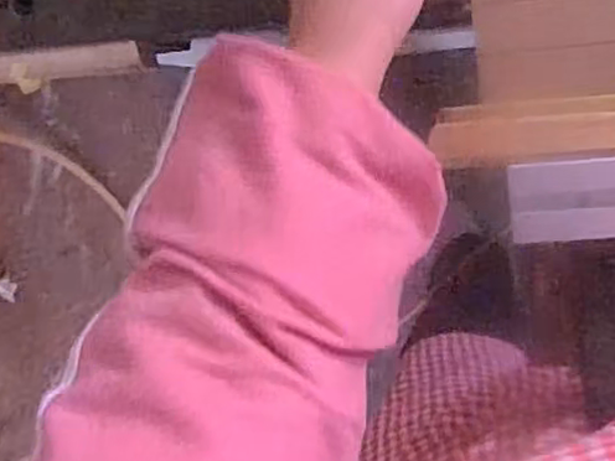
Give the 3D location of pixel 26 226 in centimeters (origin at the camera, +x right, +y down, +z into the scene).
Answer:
(-24.4, -0.7, 72.6)

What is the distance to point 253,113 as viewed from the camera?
0.290 metres

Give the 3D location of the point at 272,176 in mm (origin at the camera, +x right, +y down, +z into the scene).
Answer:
(-12, -20, 283)

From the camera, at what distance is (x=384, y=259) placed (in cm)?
30.9

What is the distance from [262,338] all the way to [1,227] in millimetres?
481

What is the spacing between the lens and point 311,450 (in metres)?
0.284

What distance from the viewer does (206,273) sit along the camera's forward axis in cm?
28.3

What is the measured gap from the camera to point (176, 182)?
1.006ft

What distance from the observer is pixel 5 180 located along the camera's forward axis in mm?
703

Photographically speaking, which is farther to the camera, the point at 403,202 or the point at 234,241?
the point at 403,202

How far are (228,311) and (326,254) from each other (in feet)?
0.136

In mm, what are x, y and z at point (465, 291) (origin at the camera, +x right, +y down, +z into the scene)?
(86, 33, 427)

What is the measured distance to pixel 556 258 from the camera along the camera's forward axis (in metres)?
0.415

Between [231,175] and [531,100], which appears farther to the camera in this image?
[531,100]

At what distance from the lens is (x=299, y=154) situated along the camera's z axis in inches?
11.28

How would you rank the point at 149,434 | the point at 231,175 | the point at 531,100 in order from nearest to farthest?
the point at 149,434, the point at 231,175, the point at 531,100

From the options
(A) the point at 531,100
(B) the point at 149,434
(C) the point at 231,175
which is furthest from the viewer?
(A) the point at 531,100

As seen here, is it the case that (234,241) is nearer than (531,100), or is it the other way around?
(234,241)

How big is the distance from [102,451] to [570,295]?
0.258 metres

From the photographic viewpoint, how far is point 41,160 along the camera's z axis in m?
0.745

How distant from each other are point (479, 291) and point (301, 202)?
0.573 ft

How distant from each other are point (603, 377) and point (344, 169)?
21.6 centimetres

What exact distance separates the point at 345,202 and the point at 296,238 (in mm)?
24
